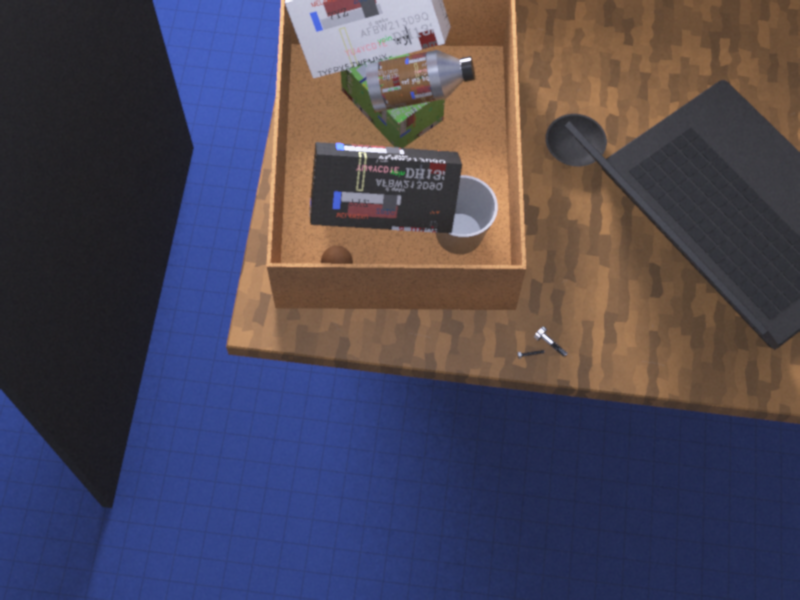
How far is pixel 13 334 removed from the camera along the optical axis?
169.0 cm

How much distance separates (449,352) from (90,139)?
78.7cm

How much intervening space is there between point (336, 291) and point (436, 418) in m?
1.007

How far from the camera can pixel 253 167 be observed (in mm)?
2648

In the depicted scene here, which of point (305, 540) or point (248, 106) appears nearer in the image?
point (305, 540)

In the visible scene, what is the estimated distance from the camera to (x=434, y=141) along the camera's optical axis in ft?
5.238

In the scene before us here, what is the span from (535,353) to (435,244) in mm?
192

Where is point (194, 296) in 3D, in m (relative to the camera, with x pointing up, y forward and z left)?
(0.007, 2.520, 0.430)

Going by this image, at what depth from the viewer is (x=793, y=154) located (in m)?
1.584

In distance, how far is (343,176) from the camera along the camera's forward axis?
4.550ft

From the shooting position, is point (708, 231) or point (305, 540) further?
point (305, 540)

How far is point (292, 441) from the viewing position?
2394mm

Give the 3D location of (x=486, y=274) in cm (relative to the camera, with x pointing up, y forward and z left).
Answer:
(3.0, 140.7, -10.1)

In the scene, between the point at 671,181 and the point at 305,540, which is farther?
the point at 305,540

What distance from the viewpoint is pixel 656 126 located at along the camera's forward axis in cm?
159.9

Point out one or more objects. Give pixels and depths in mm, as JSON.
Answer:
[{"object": "cup", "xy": [470, 216], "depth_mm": 1546}, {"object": "bolt", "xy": [549, 341], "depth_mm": 1471}]

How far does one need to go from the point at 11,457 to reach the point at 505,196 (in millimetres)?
1293

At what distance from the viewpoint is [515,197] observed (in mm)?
1476
